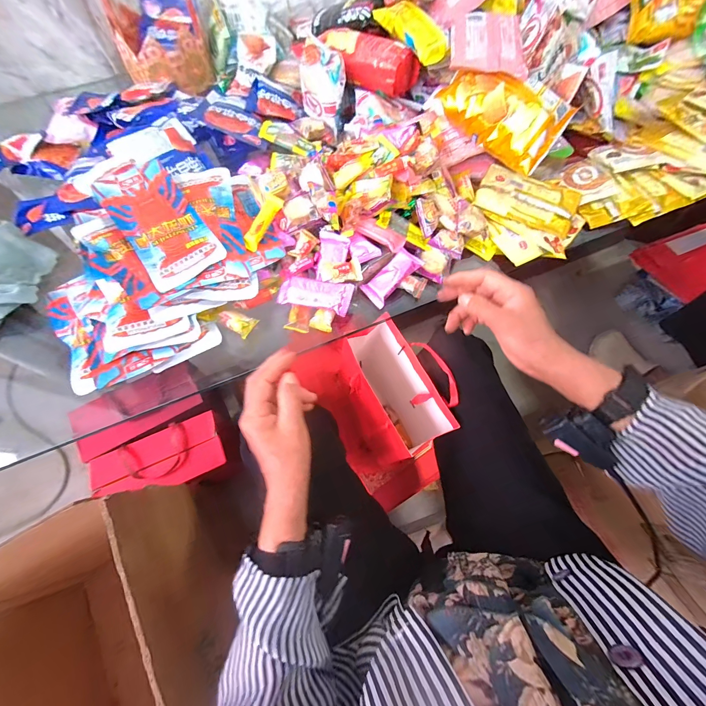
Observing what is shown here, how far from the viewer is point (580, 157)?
55.3 centimetres

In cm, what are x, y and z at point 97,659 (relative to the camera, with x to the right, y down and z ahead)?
(-55.3, 66.1, 67.8)

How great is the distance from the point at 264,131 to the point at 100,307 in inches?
14.48

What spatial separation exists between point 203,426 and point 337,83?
27.97 inches

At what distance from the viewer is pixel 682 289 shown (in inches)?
31.26

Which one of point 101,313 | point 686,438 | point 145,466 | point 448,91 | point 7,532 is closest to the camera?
point 686,438

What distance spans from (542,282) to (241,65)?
0.894 metres

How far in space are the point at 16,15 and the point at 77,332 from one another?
2.135 feet

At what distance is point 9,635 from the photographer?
56.0 cm

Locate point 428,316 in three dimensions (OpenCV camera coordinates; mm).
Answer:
(129, -63, 539)

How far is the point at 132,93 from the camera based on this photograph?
1.715 ft

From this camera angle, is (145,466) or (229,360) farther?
(229,360)

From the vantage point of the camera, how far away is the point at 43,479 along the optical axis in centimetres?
91.9

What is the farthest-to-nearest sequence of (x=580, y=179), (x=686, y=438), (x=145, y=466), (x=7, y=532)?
(x=7, y=532), (x=145, y=466), (x=580, y=179), (x=686, y=438)

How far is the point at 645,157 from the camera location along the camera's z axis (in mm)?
490

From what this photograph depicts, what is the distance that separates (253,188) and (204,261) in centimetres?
14.0

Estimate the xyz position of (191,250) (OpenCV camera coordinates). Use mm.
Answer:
(-216, -137, 409)

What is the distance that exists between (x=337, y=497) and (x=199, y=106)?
0.686 meters

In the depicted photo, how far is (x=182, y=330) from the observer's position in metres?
0.411

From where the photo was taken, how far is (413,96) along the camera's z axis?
0.555m

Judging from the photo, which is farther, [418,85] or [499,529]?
[418,85]

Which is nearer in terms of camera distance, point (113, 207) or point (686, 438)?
point (686, 438)

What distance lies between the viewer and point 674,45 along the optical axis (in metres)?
0.582
